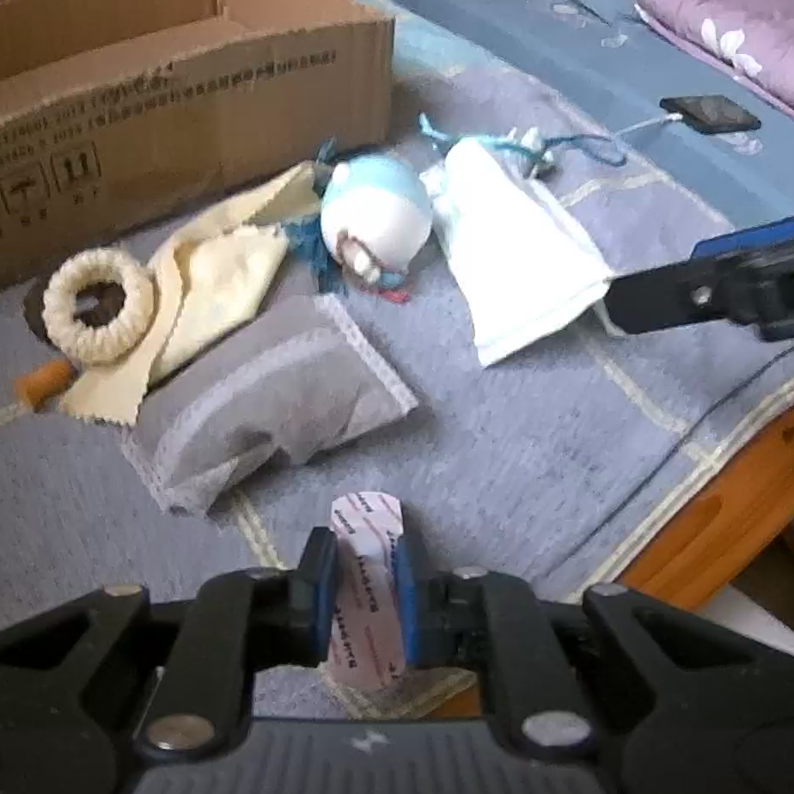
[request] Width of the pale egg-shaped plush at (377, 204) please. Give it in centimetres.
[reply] 4.5
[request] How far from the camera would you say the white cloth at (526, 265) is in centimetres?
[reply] 23.8
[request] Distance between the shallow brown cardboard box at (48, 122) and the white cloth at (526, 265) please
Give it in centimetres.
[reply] 19.9
